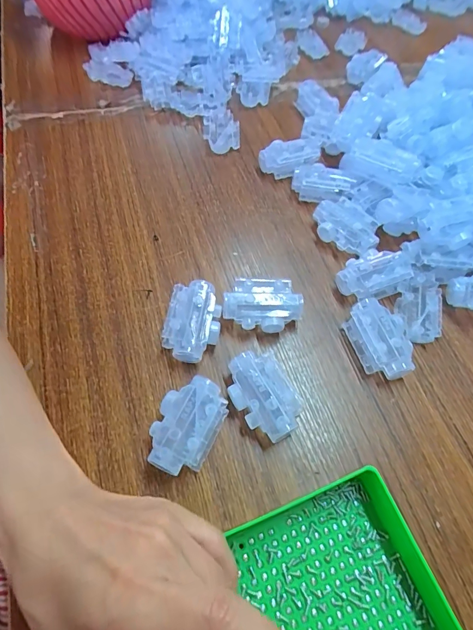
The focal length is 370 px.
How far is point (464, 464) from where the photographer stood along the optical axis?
286 millimetres

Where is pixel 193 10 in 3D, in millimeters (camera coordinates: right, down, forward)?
(-58, -411, 497)

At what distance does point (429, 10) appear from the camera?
0.652 m

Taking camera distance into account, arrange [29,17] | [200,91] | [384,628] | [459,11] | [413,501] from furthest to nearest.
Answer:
[459,11] → [29,17] → [200,91] → [413,501] → [384,628]

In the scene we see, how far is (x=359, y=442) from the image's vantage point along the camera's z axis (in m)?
0.291

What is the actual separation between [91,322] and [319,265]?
0.737 ft

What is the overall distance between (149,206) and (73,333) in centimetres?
16.1

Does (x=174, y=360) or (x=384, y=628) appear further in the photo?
(x=174, y=360)

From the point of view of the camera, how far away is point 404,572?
9.38 inches

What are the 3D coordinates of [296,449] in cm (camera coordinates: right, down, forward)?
(4.6, 10.4, 28.6)

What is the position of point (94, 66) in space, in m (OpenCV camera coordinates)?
(-0.184, -0.322, 0.477)

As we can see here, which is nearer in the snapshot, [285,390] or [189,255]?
[285,390]

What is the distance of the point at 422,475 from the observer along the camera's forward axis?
0.282 metres

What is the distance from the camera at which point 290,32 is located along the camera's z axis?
1.859 feet

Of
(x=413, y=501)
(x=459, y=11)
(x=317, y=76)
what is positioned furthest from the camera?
(x=459, y=11)

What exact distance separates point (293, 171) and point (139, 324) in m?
0.241

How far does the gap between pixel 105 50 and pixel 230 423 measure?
52.6 centimetres

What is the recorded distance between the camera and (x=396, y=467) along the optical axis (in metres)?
0.284

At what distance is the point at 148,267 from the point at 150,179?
0.400ft

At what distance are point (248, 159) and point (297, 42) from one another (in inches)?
10.58

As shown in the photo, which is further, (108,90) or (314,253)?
(108,90)

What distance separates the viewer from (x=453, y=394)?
0.314 metres

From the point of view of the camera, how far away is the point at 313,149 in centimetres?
41.3
